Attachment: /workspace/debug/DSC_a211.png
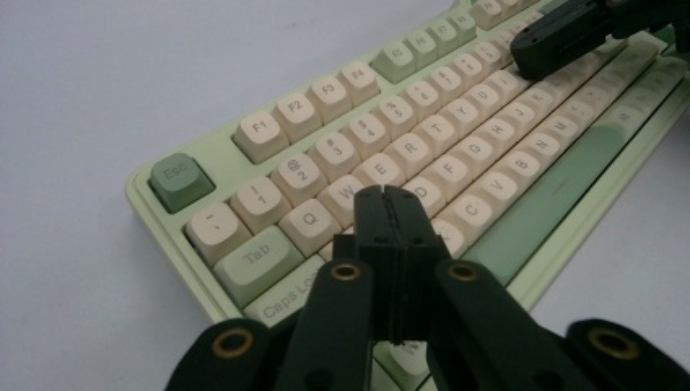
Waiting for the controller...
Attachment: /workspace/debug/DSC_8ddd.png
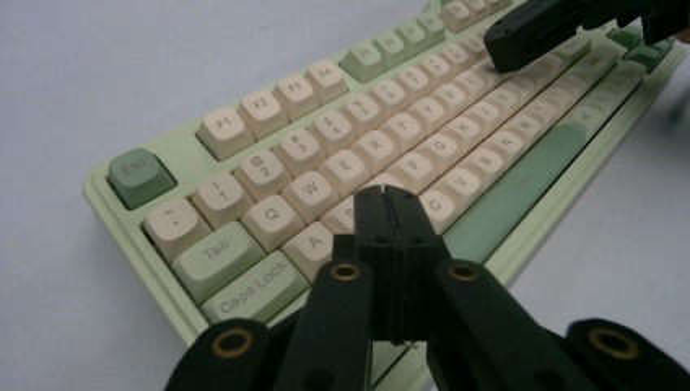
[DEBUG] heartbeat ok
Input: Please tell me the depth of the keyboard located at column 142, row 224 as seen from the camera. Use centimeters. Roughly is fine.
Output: 13 centimeters
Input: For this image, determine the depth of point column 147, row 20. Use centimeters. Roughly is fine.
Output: 25 centimeters
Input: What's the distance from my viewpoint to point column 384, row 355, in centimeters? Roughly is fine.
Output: 11 centimeters
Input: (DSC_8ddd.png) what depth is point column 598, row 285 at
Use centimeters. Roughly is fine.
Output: 16 centimeters
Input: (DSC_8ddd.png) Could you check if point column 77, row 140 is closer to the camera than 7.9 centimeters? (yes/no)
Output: no
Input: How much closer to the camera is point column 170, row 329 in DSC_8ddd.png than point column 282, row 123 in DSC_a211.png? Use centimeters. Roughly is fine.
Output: 2 centimeters
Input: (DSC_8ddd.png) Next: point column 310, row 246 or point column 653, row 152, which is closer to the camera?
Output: point column 310, row 246
